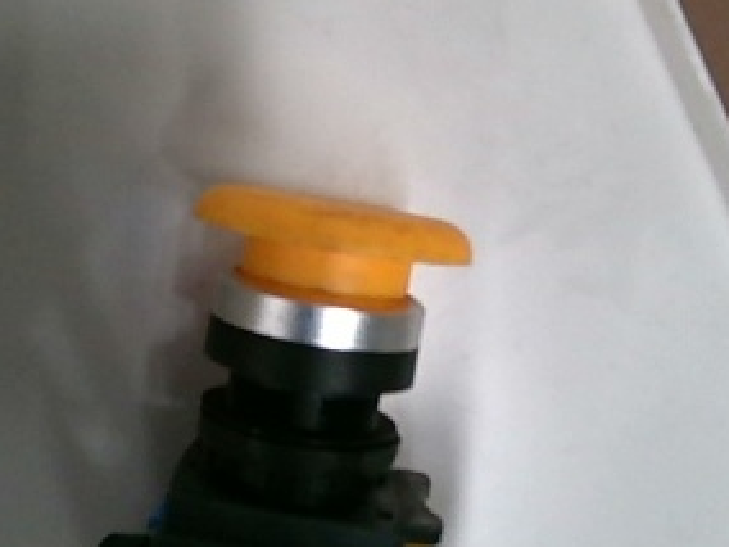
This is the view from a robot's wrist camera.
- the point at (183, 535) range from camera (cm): 13.3
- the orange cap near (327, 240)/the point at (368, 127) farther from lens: point at (368, 127)
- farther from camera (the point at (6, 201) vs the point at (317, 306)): point at (6, 201)
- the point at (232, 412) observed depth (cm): 14.3
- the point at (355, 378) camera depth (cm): 13.7
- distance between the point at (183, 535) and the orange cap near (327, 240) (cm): 4.4
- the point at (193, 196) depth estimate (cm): 16.7
